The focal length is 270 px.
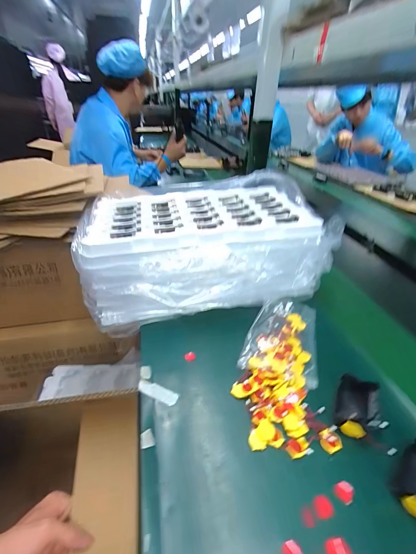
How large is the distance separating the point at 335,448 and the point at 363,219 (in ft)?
3.603

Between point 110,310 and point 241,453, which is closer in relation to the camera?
point 241,453

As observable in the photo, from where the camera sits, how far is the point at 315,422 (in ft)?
1.167

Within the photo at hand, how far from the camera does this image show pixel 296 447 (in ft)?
1.095

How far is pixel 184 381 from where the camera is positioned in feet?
1.353

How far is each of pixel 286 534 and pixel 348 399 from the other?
18.2 cm

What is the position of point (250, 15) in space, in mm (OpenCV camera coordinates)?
(279, -1718, 1800)

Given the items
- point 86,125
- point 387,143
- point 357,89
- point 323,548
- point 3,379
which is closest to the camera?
point 323,548

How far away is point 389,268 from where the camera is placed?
2.474ft

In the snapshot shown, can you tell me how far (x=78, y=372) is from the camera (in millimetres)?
802

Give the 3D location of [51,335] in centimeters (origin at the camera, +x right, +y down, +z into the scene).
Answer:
(-43.7, 16.5, 76.8)

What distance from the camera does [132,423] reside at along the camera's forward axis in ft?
1.538

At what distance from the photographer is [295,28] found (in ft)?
1.740

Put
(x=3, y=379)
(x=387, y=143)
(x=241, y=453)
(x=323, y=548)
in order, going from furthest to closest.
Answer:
1. (x=387, y=143)
2. (x=3, y=379)
3. (x=241, y=453)
4. (x=323, y=548)

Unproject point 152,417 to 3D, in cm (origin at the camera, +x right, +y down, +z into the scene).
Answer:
(-7.4, 18.8, 36.6)

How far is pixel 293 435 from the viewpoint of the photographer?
344mm

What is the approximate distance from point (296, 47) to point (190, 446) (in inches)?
28.06

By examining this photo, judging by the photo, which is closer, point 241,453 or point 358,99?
point 241,453

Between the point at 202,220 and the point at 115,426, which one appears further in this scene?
the point at 202,220

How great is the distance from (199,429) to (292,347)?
0.198m

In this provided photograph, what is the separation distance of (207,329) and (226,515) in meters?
0.263

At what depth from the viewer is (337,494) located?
296 mm

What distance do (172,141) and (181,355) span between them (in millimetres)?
1103
